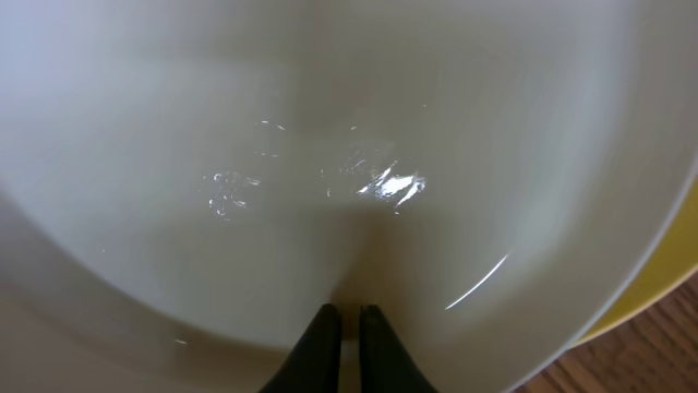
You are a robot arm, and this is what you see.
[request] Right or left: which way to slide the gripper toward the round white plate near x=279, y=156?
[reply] left
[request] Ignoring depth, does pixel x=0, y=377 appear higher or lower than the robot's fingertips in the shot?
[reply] lower
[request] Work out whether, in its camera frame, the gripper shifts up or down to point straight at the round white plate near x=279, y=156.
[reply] up
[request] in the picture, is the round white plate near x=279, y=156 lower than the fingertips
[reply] no
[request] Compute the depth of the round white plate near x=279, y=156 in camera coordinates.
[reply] 9.0cm
